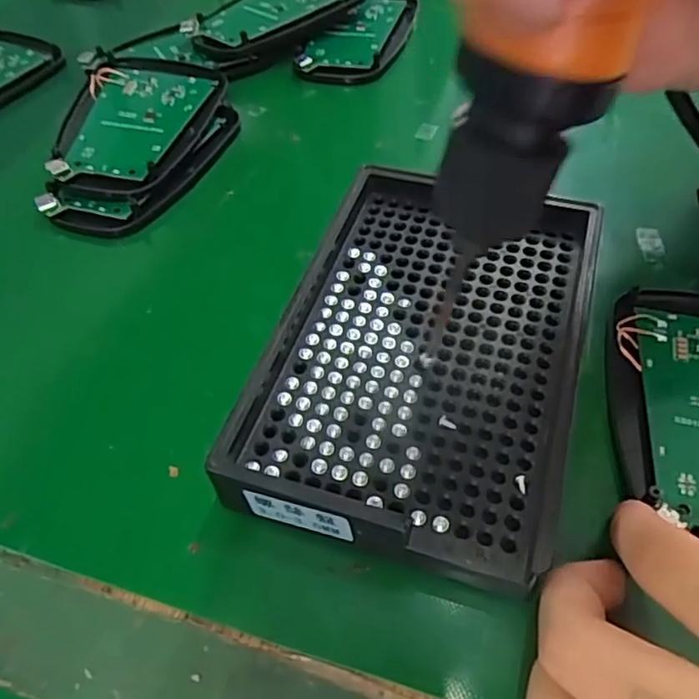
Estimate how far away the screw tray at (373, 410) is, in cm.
20.3
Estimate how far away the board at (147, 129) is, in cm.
28.7
